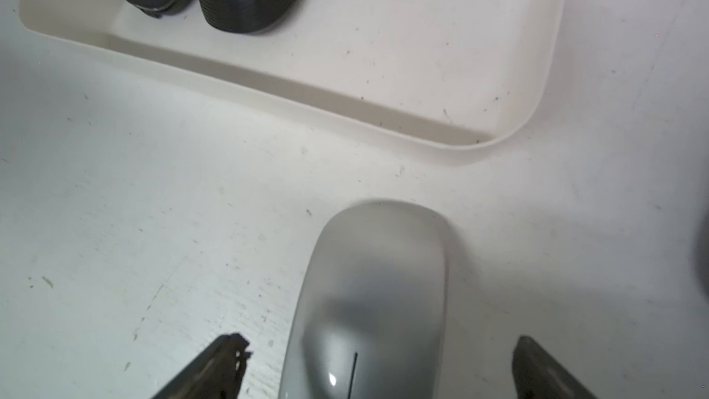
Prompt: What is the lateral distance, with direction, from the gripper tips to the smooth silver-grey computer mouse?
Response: 0.3 cm to the left

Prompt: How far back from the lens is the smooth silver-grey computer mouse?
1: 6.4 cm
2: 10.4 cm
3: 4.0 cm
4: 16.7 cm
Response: 2: 10.4 cm

